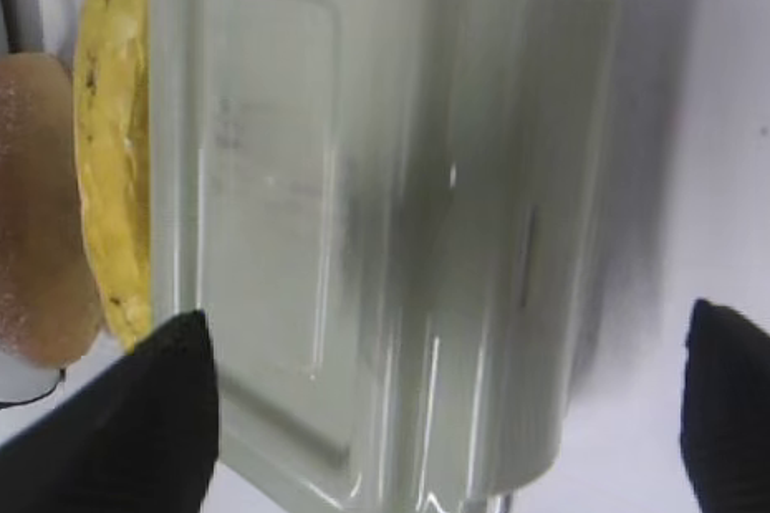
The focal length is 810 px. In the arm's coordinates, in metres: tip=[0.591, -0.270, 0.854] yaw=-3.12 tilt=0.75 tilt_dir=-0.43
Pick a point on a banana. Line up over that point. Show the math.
Banana: pixel (113, 124)
Spot straight below the gripper: (505, 340)
Gap right in the image ≈ -0.154 m
Gap up in the image ≈ 0.030 m
Image right, in the arm's axes = (cos(yaw), sin(yaw)) = (cos(-3.12), sin(-3.12)) = (-1.000, -0.022)
Image up, in the arm's axes = (-sin(yaw), cos(yaw)) = (0.022, -1.000)
Move = gap right × image right + gap up × image up = -0.154 × (-1.000, -0.022) + 0.030 × (0.022, -1.000) = (0.155, -0.027) m
Goal = tip + move = (0.591, -0.270) + (0.155, -0.027) = (0.746, -0.297) m
Distance to move = √(0.155² + (-0.027)²) = 0.157 m
Lined up before the move (within 0.02 m)? 0.157 ≥ 0.02, so no
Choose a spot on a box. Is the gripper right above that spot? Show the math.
Box: pixel (353, 158)
Spot straight below the gripper: (505, 340)
Gap right in the image ≈ -0.026 m
Gap up in the image ≈ 0.030 m
Image right, in the arm's axes = (cos(yaw), sin(yaw)) = (cos(-3.12), sin(-3.12)) = (-1.000, -0.022)
Image up, in the arm's axes = (-sin(yaw), cos(yaw)) = (0.022, -1.000)
Move = gap right × image right + gap up × image up = -0.026 × (-1.000, -0.022) + 0.030 × (0.022, -1.000) = (0.027, -0.029) m
Goal = tip + move = (0.591, -0.270) + (0.027, -0.029) = (0.618, -0.299) m
Distance to move = √(0.027² + (-0.029)²) = 0.040 m
Lined up (within 0.02 m)? 0.040 ≥ 0.02, so no
